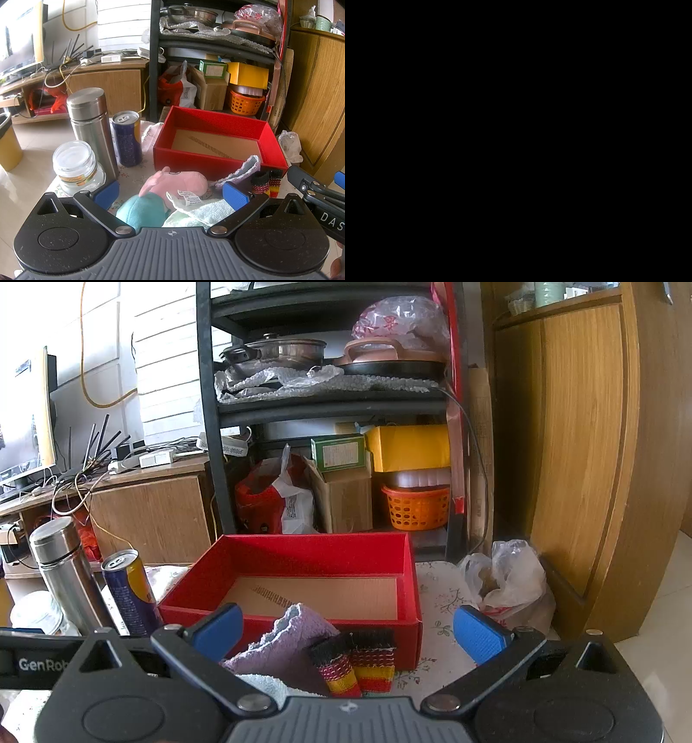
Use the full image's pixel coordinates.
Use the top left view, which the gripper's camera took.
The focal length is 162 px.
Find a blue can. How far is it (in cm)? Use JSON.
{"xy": [127, 137], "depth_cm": 29.5}
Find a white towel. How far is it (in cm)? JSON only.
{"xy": [204, 213], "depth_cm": 15.4}
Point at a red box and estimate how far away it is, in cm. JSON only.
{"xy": [215, 161], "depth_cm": 29.1}
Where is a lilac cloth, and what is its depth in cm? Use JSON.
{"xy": [243, 170], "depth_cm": 24.3}
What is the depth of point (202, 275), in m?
0.037
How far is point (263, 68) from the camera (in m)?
0.640
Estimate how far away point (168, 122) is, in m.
0.388
